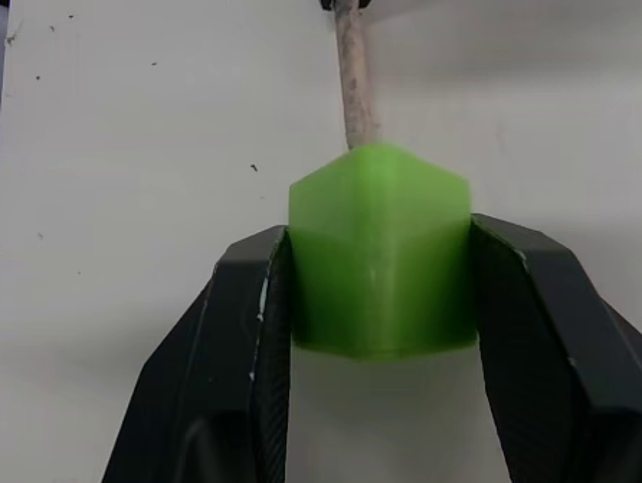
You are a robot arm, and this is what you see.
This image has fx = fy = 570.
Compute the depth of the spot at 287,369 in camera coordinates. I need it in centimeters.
8.4
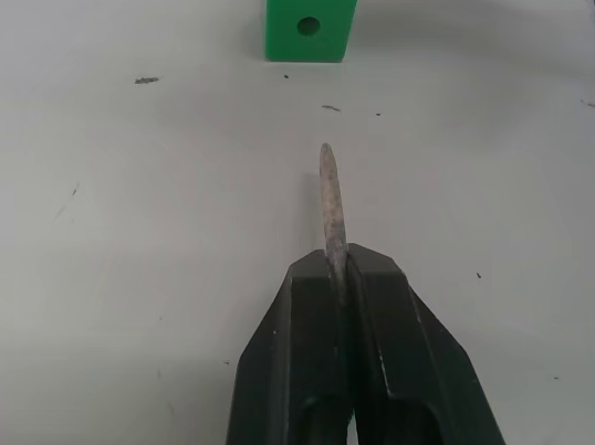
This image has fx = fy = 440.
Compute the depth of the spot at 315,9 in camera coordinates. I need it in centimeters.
13.6
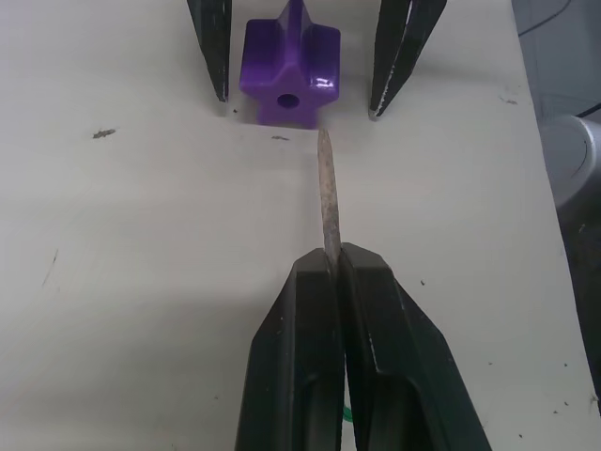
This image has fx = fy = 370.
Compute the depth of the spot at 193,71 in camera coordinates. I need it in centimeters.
14.1
